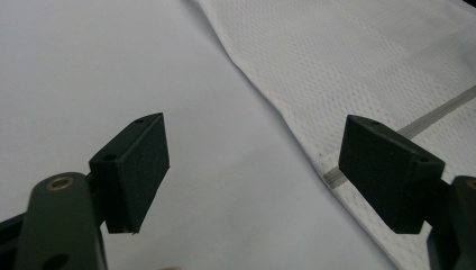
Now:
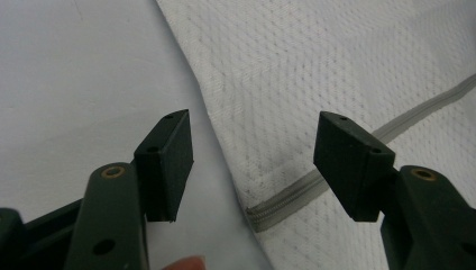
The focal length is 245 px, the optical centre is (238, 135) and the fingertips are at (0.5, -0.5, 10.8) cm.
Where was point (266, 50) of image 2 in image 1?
[312, 91]
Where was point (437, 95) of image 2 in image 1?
[447, 101]
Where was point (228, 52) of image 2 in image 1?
[291, 95]
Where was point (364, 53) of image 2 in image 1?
[378, 84]
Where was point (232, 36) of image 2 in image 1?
[291, 87]
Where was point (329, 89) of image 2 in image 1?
[359, 107]
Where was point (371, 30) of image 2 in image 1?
[378, 70]
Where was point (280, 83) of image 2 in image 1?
[325, 108]
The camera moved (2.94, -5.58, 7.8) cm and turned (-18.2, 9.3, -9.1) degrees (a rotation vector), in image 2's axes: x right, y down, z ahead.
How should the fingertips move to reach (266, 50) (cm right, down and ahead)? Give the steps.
Match in image 1: (312, 91)
Lens distortion: small
With the camera's turn undone = (312, 91) rotated by (18.2, -9.3, 9.1) degrees = (288, 17)
Shift in y = 17 - 50 = -33 px
Pixels from centre = 17 - 135 = -118 px
Depth = (focal length * move down - pixels from centre * move ahead) / shift = (245 * (-5.58) - (-118) * 7.8) / (-33) = (-1367.1 - (-920.4)) / (-33) = -446.7 / (-33) = 13.5 cm
Right of the camera = (x - centre x) * depth / focal length = (266 - 238) * 13.5 / 245 = 1.5 cm
Down from the camera = (y - centre y) * depth / focal length = (50 - 135) * 13.5 / 245 = -4.7 cm
From the fingertips = (right, down, depth) - fingertips = (1.5, -4.7, 13.5) - (0.5, -0.5, 10.8) = (1.0, -4.2, 2.7) cm
Between the fingers? no
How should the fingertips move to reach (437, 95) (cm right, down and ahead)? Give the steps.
Match in image 1: (447, 101)
Lens distortion: small
With the camera's turn undone = (447, 101) rotated by (18.2, -9.3, 9.1) degrees = (406, 55)
Shift in y = 55 - 95 = -40 px
Pixels from centre = 55 - 135 = -80 px
Depth = (focal length * move down - pixels from centre * move ahead) / shift = (245 * (-5.58) - (-80) * 7.8) / (-40) = (-1367.1 - (-624)) / (-40) = -743.1 / (-40) = 18.6 cm
Right of the camera: about 15.3 cm
Down from the camera: about -3.1 cm
From the fingertips = (right, down, depth) - fingertips = (15.3, -3.1, 18.6) - (0.5, -0.5, 10.8) = (14.8, -2.6, 7.8) cm
Between the fingers? no
